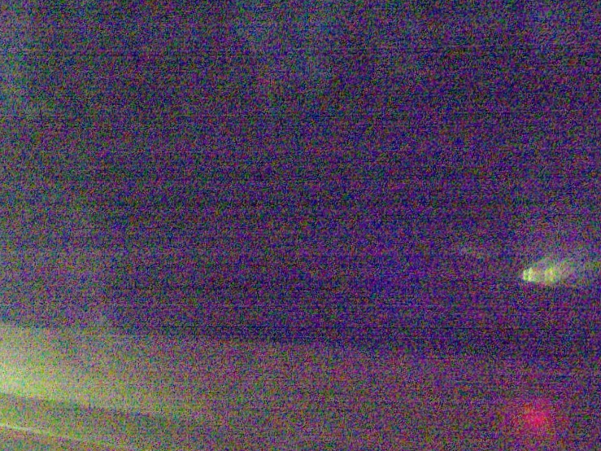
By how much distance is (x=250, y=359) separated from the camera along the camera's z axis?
224 inches

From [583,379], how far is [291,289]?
280 centimetres

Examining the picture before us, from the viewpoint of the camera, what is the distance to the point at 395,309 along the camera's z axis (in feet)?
23.0

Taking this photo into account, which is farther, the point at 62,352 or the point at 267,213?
the point at 267,213

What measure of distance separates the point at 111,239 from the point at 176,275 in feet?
4.15

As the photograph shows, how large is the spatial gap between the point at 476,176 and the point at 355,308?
28937 millimetres

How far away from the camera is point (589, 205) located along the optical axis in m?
34.1

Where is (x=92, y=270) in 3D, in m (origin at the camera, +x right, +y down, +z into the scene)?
(-2.25, 0.47, 8.55)

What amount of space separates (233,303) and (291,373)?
4.58 ft

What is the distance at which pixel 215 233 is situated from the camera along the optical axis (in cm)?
804

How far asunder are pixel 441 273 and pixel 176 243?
2.70 m

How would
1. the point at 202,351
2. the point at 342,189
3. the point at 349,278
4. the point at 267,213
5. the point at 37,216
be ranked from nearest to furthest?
the point at 202,351 → the point at 349,278 → the point at 267,213 → the point at 342,189 → the point at 37,216

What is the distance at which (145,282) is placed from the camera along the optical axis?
8029 millimetres

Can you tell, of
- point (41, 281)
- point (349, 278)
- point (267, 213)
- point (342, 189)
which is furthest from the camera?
point (342, 189)

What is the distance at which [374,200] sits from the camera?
1468 inches

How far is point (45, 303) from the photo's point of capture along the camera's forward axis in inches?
312

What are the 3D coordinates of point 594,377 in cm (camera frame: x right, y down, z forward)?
(151, 79, 470)

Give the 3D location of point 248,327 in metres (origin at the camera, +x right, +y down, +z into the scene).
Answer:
(-0.42, 0.79, 6.49)

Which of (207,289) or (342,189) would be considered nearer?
(207,289)

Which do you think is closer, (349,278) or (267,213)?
(349,278)

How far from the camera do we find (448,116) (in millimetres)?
44122

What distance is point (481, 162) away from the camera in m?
34.7

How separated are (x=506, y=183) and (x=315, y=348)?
1196 inches
